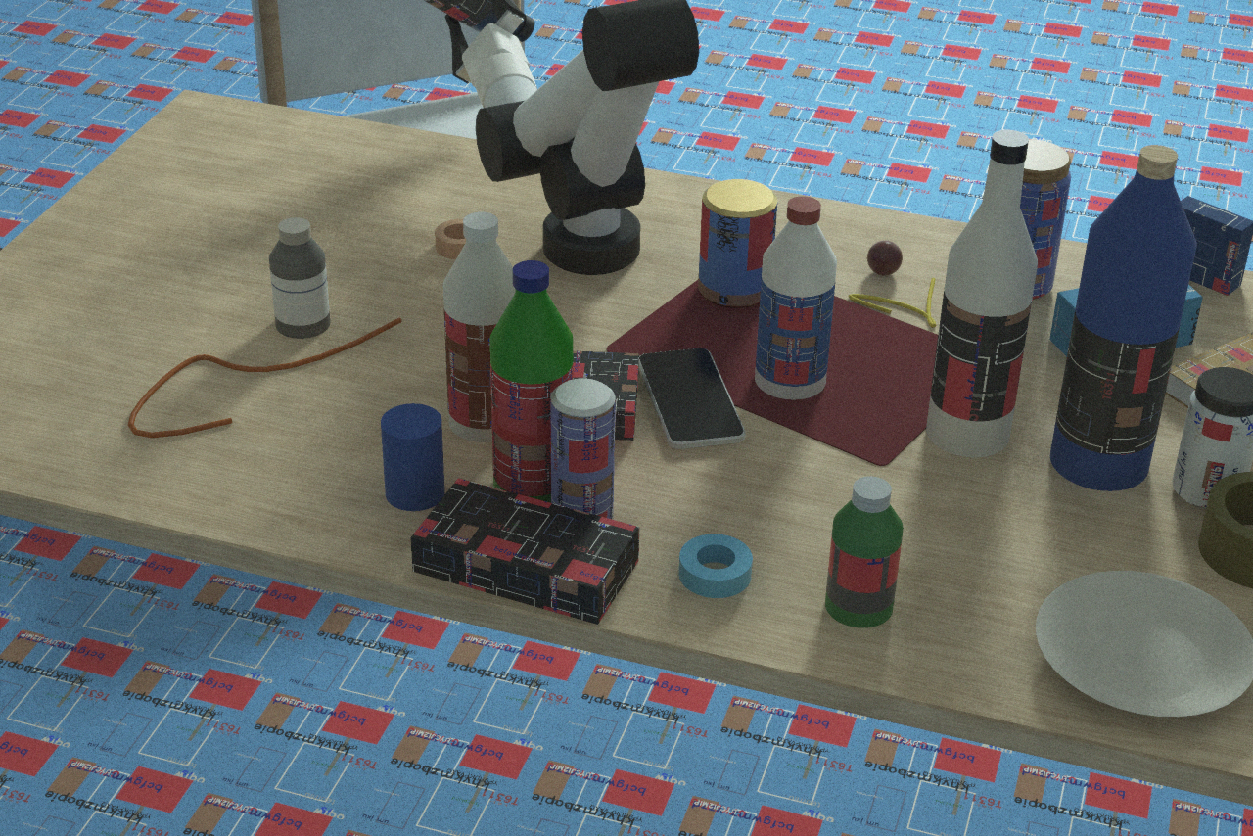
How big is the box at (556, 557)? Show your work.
Actual size ≈ 17.4 cm
Opposite edges: (425, 520), (627, 578)
Size in pixels = sqrt((627 - 425)^2 + (578 - 520)^2) = 210 px
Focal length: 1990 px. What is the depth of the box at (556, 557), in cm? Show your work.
Distance from the camera = focal length * actual size / size in pixels = 1990 * 17.4 / 210 = 164.9 cm
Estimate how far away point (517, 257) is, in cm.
206.7
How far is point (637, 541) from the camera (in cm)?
165.2
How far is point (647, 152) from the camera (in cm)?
398.1
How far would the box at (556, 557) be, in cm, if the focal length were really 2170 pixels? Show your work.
Distance from the camera = focal length * actual size / size in pixels = 2170 * 17.4 / 210 = 179.8 cm
